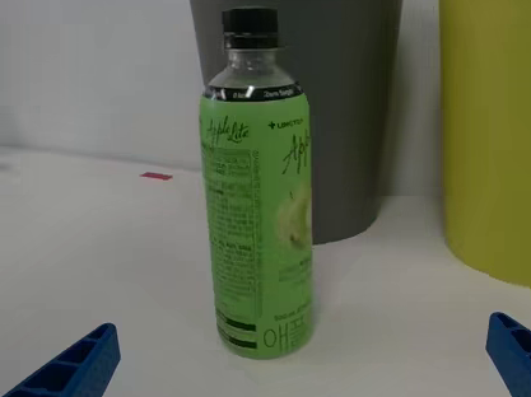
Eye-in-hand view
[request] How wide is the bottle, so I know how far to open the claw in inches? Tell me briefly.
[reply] Maybe 2.3 in.
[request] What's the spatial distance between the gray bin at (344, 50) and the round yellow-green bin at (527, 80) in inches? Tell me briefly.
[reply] Close to 5.4 in.
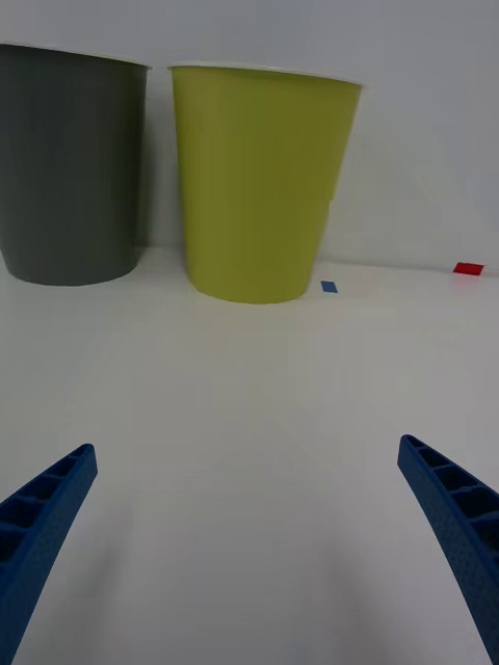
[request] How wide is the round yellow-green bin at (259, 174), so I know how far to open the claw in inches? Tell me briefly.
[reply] Maybe 6.6 in.
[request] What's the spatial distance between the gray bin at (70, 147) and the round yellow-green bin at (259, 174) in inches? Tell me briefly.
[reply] Close to 7.3 in.
